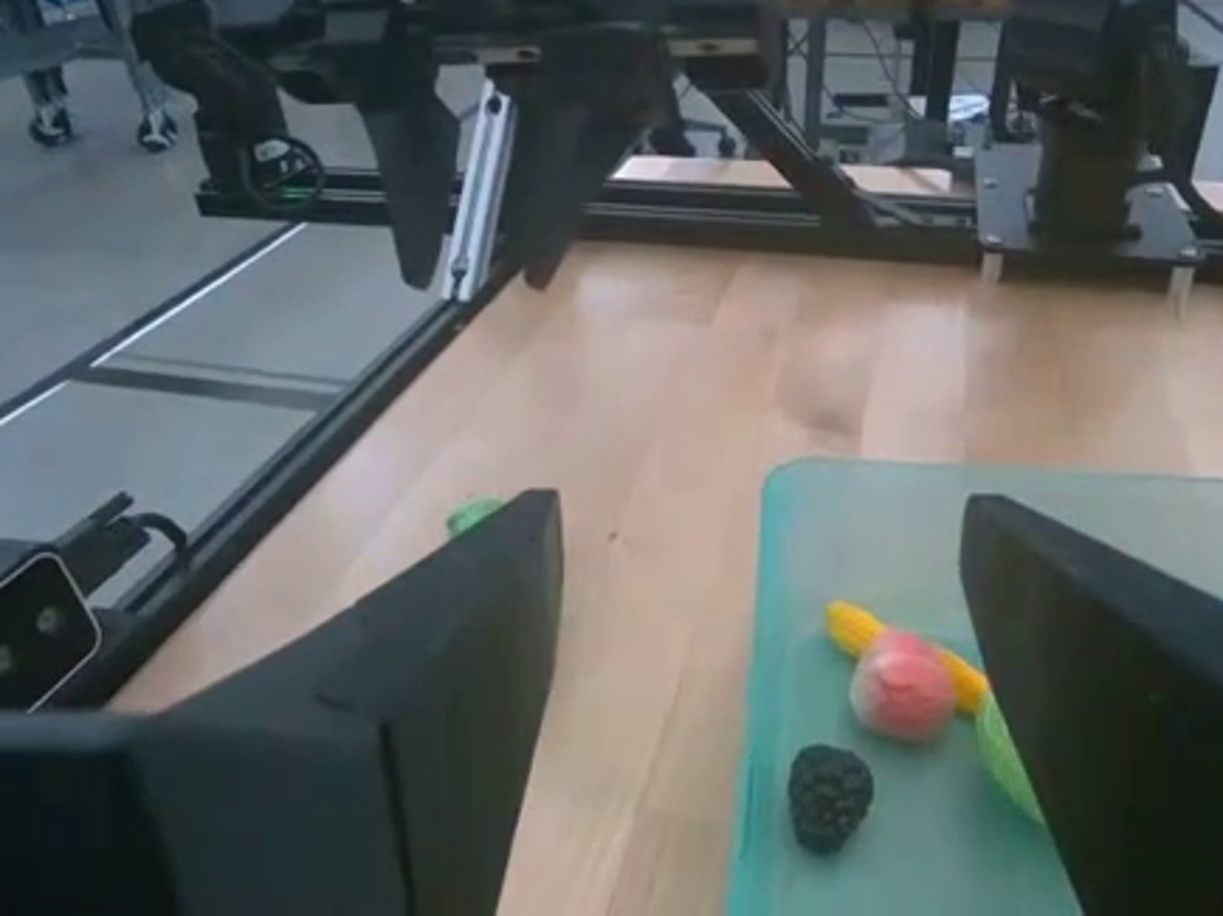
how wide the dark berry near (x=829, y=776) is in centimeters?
2.2 cm
